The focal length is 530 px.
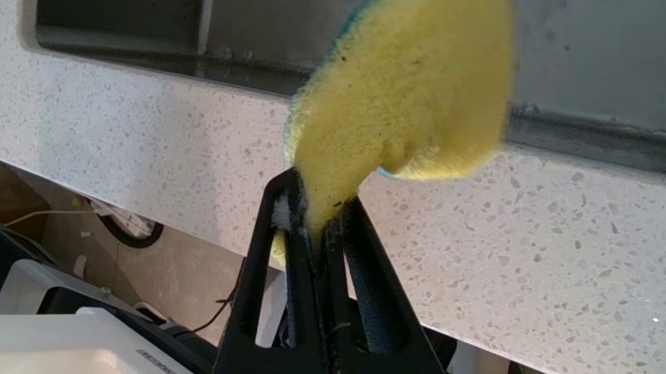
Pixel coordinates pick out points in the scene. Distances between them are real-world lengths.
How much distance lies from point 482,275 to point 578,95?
233 mm

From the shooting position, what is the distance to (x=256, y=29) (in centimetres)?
56.0

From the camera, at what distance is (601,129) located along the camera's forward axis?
1.423 feet

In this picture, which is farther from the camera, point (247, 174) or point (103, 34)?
point (103, 34)

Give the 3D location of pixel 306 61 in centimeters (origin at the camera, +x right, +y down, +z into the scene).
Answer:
(-2.8, -12.7, 54.0)

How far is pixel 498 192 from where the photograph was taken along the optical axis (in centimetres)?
26.4

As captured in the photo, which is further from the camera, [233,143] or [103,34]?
[103,34]

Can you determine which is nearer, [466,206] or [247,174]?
[466,206]

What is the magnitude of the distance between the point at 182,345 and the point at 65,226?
1.488 m

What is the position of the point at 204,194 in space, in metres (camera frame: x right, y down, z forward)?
(-0.084, 0.005, 0.335)

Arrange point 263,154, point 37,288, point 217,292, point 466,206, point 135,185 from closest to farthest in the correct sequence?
1. point 466,206
2. point 263,154
3. point 135,185
4. point 37,288
5. point 217,292

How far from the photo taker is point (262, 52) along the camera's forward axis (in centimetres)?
56.0

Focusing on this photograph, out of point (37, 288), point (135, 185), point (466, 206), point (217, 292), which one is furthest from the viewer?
point (217, 292)

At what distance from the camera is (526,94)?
1.486 feet

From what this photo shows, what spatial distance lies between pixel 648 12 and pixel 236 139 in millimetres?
315

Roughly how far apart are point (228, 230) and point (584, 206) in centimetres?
19.4

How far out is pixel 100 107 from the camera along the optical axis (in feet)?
1.209

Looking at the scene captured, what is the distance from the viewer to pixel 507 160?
0.857ft

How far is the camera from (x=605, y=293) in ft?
0.818

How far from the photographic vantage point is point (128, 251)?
1.607m

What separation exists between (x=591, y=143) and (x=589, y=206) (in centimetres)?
10.1

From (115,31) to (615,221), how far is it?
0.441 m

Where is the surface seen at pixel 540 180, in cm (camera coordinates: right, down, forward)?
(9.4, -0.3, 25.7)
